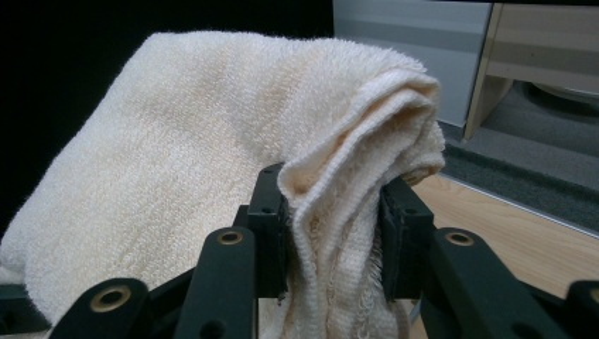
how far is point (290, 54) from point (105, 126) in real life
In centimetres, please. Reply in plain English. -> In the real scene, point (105, 126) and point (290, 54) are separated by 8 cm, point to point.
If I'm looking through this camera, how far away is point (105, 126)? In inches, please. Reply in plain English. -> Point (105, 126) appears at a camera distance of 4 in.
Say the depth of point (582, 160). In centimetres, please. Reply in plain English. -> From the lens, point (582, 160) is about 121 cm away.
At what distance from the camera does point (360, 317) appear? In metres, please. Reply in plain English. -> Along the camera's viewing axis, point (360, 317) is 0.08 m out.
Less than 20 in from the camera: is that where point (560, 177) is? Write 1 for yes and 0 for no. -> 0
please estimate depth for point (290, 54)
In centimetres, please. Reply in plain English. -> Point (290, 54) appears at a camera distance of 9 cm.
